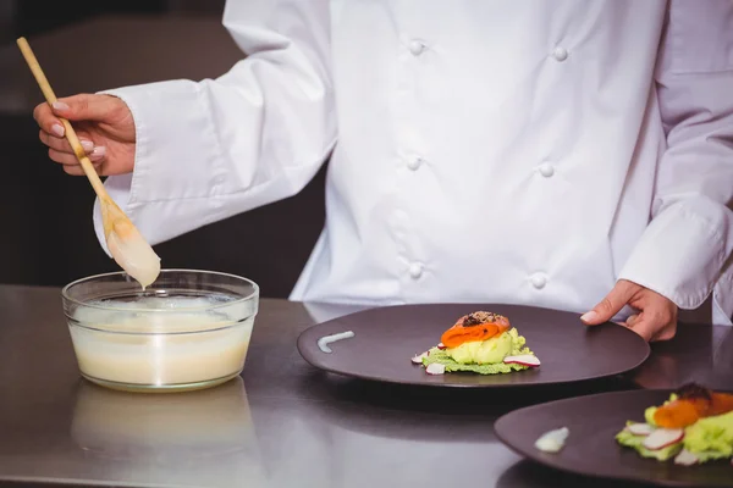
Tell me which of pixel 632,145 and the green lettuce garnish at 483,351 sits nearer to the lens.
The green lettuce garnish at 483,351
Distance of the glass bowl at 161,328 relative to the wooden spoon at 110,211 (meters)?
Approximately 0.14 m
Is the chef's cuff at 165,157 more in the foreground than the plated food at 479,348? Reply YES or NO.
NO
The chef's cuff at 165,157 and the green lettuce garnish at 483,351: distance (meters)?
Approximately 0.42 m
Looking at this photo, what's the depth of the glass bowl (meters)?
Approximately 1.29 m
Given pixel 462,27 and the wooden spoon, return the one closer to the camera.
The wooden spoon
